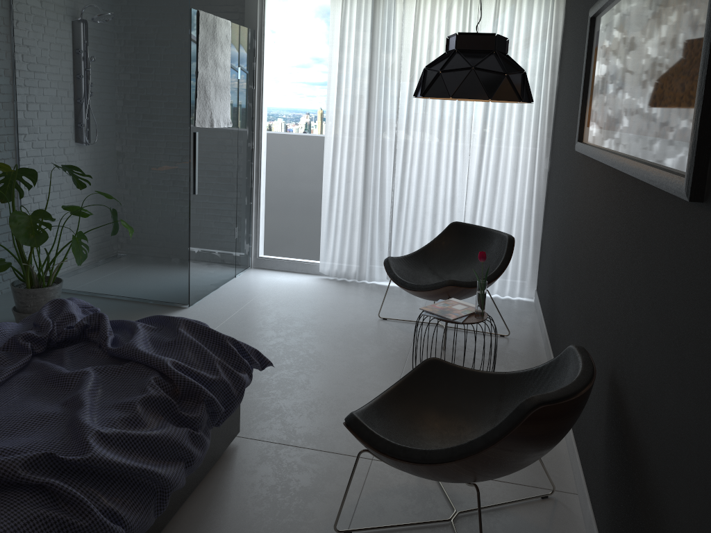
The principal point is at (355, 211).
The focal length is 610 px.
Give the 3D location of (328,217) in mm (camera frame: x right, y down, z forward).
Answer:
(-238, 50, 5314)

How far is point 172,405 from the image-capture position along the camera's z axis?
78.6 inches

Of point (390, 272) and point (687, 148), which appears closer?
point (687, 148)

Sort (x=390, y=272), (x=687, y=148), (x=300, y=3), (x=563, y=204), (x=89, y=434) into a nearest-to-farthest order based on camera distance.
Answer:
(x=687, y=148), (x=89, y=434), (x=563, y=204), (x=390, y=272), (x=300, y=3)

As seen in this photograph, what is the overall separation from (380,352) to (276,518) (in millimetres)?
1652

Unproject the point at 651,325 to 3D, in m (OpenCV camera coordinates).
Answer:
(0.82, 0.32, 1.71)

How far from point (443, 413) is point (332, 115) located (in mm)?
3235

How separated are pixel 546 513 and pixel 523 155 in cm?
308

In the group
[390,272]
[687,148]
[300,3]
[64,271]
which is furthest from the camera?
[300,3]

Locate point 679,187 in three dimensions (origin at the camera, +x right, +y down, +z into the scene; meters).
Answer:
(0.77, -0.06, 1.45)

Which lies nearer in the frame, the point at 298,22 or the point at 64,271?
the point at 64,271

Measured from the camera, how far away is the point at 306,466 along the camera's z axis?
259 centimetres

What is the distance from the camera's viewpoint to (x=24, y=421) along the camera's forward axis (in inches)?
72.1

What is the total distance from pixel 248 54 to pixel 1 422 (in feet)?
12.6

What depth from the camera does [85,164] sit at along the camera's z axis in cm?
447

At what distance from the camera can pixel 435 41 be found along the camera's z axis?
16.2 feet

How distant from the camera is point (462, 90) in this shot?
9.41 ft

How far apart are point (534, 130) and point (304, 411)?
2.94m

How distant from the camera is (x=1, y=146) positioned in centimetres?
442

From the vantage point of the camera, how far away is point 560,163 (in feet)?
13.6

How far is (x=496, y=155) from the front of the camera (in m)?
4.91

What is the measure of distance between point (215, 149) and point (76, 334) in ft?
8.17

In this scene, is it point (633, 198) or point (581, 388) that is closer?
point (581, 388)
